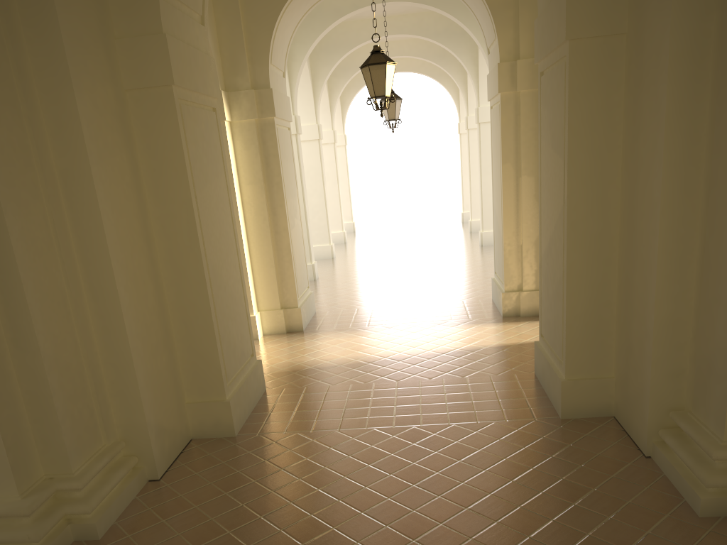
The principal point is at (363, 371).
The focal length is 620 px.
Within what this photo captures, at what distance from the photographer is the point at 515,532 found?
4.65 metres

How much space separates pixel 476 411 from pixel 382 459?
4.81ft

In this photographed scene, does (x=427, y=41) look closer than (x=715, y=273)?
No

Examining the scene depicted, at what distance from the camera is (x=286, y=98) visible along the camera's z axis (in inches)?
432

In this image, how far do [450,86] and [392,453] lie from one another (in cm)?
2265

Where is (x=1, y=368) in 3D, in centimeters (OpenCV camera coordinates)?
(-277, -2, 476)

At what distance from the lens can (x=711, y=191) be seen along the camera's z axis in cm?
459

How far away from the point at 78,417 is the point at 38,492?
27.4 inches

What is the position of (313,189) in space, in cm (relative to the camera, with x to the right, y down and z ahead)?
(-154, -559, 1911)

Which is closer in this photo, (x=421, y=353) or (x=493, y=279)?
(x=421, y=353)

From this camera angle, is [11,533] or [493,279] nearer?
[11,533]

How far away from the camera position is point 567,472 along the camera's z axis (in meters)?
5.42

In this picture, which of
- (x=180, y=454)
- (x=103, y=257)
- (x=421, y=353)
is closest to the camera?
(x=103, y=257)

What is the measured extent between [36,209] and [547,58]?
5.04 meters

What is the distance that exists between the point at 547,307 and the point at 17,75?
5.51 meters

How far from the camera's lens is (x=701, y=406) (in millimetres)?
4987

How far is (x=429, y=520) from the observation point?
491 cm

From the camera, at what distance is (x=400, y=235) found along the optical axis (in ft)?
78.6

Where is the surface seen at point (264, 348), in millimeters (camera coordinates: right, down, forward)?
(-1635, -389, 10261)

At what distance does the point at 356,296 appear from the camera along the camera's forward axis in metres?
13.6

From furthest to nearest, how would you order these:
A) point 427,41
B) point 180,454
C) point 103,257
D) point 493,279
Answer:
point 427,41 > point 493,279 > point 180,454 > point 103,257

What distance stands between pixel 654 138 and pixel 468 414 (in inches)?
127

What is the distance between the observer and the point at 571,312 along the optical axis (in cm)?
619
